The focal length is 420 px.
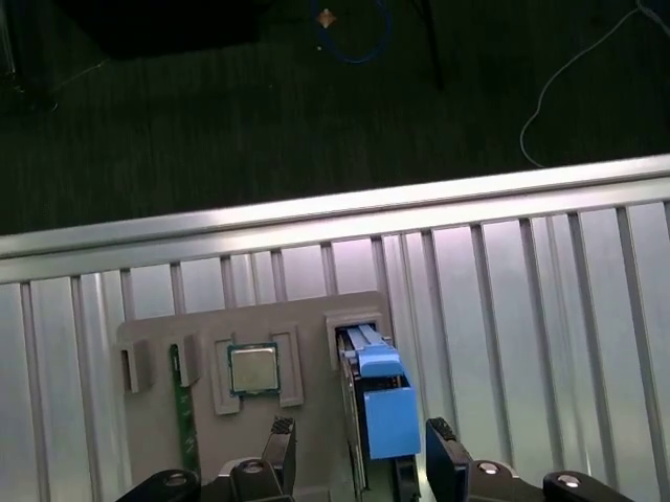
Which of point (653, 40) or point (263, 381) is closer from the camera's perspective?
point (263, 381)

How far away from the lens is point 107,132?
112.6 centimetres

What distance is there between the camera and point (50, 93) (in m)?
1.128

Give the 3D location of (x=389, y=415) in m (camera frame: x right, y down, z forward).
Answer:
(0.022, 0.064, 0.164)

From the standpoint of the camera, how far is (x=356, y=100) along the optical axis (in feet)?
3.740

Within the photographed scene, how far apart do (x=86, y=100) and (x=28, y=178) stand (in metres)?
0.264

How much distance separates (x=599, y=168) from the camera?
12.96 inches

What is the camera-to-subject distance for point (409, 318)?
0.323m

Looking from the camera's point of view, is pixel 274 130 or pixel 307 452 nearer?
pixel 307 452

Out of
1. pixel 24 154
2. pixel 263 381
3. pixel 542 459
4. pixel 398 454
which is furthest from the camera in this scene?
pixel 24 154

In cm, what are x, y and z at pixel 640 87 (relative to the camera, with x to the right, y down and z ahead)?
(87.5, -48.3, 117.4)

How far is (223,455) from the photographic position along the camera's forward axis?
0.309 m

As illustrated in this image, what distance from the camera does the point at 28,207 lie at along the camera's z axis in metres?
1.118

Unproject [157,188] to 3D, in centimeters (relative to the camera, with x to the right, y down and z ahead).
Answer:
(-48.3, -18.2, 112.0)

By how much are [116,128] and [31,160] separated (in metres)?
0.249

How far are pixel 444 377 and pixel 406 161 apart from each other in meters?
0.892

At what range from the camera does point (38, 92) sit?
43.44 inches

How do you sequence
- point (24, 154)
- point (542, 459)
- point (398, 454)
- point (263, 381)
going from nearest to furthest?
1. point (398, 454)
2. point (263, 381)
3. point (542, 459)
4. point (24, 154)

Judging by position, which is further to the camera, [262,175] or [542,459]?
[262,175]

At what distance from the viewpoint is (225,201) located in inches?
44.11

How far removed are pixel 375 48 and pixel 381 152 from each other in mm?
296

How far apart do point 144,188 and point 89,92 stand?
31.3cm

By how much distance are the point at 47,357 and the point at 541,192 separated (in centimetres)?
40.9
